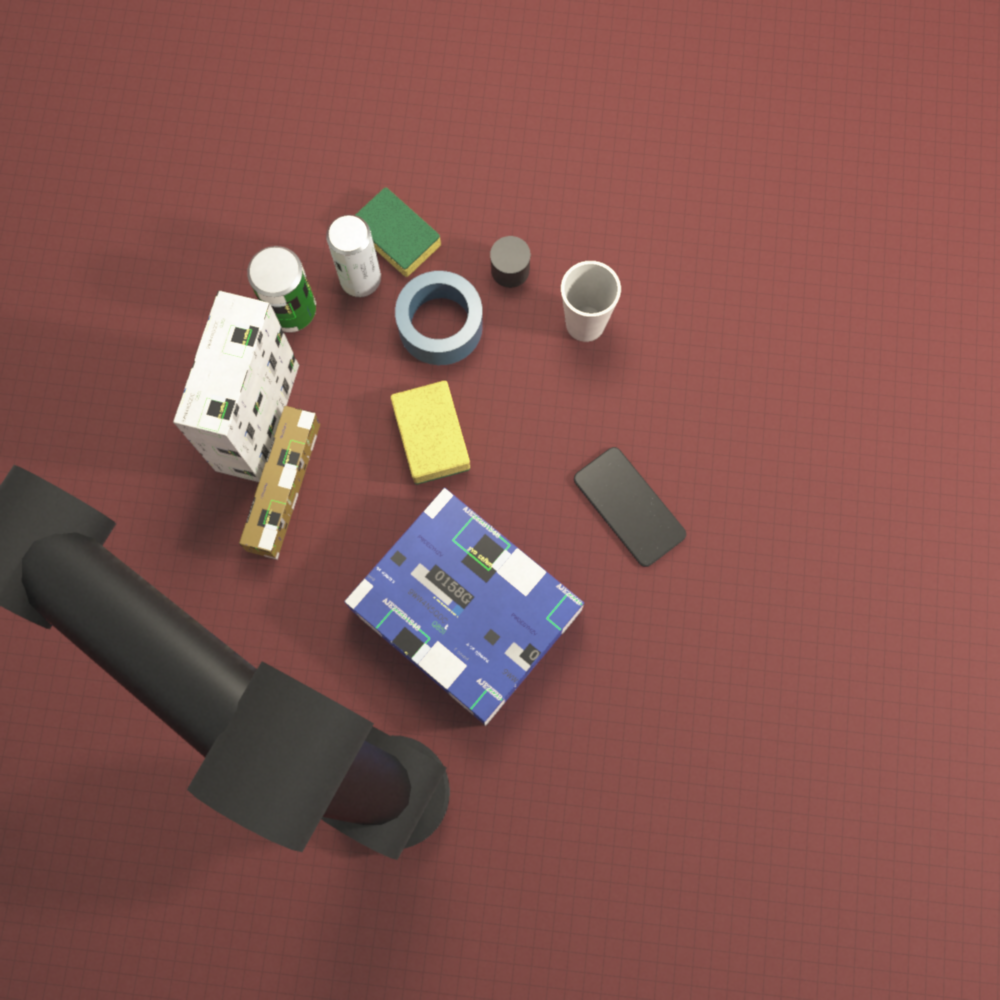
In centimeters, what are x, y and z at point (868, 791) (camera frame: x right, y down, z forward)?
(43.3, 34.3, 146.9)

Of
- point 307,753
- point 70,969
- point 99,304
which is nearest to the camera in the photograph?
point 307,753

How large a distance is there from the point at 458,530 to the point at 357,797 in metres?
0.480

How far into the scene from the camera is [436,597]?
57.64 inches

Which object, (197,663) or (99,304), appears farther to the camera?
(99,304)

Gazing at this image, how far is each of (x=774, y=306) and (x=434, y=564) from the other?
56.0 centimetres

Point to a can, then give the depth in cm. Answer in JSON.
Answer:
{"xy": [282, 287], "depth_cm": 149.6}

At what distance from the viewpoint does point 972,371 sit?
159.4 centimetres

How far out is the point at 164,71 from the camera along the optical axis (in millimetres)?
1705

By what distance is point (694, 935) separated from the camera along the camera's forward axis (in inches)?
56.38

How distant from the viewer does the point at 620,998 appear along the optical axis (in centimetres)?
141.6

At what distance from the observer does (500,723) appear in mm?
1491

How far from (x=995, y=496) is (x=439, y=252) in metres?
0.770

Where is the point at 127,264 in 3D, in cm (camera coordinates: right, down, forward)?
(-48.8, -30.8, 163.7)

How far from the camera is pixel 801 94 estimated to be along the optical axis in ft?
5.546

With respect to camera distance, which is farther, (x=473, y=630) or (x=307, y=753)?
(x=473, y=630)

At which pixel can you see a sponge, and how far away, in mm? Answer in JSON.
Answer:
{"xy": [398, 232], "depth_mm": 1614}

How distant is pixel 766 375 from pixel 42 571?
94.2 centimetres

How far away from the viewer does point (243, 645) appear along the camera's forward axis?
151.6 cm
